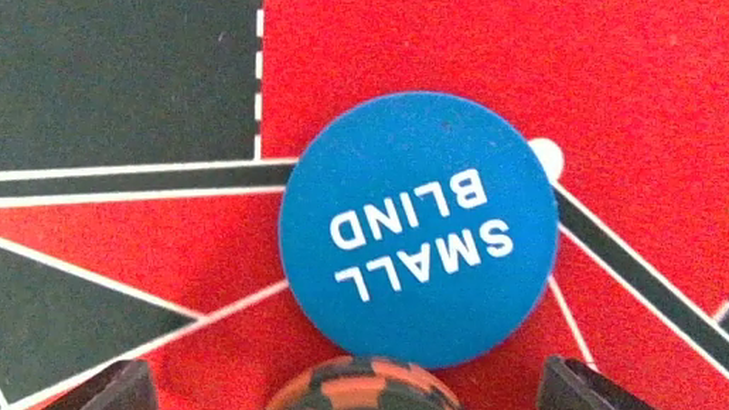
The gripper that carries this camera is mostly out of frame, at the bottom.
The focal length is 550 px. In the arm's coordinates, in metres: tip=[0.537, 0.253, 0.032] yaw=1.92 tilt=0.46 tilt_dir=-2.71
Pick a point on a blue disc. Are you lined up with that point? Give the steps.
Blue disc: pixel (419, 207)
Going straight down, the gripper lands at: (346, 391)
Error right in the image ≈ 0.012 m
Error up in the image ≈ 0.032 m
Image right, in the arm's axes = (cos(yaw), sin(yaw)) = (cos(1.92), sin(1.92)) = (-0.342, 0.940)
Image up, in the arm's axes = (-sin(yaw), cos(yaw)) = (-0.940, -0.342)
Move = error right × image right + error up × image up = 0.012 × (-0.342, 0.940) + 0.032 × (-0.940, -0.342) = (-0.034, 0.000) m
Goal = tip + move = (0.537, 0.253) + (-0.034, 0.000) = (0.503, 0.253) m
Length of the move = √((-0.034)² + 0.000²) = 0.034 m
Lined up (within 0.02 m)? 0.034 ≥ 0.02, so no
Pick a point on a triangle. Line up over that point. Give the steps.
Triangle: pixel (46, 325)
Going straight down, the gripper lands at: (346, 391)
Error right in the image ≈ -0.057 m
Error up in the image ≈ 0.009 m
Image right, in the arm's axes = (cos(yaw), sin(yaw)) = (cos(1.92), sin(1.92)) = (-0.342, 0.940)
Image up, in the arm's axes = (-sin(yaw), cos(yaw)) = (-0.940, -0.342)
Move = error right × image right + error up × image up = -0.057 × (-0.342, 0.940) + 0.009 × (-0.940, -0.342) = (0.011, -0.057) m
Goal = tip + move = (0.537, 0.253) + (0.011, -0.057) = (0.548, 0.196) m
Length of the move = √(0.011² + (-0.057)²) = 0.058 m
Lined up before the move (within 0.02 m)? 0.058 ≥ 0.02, so no
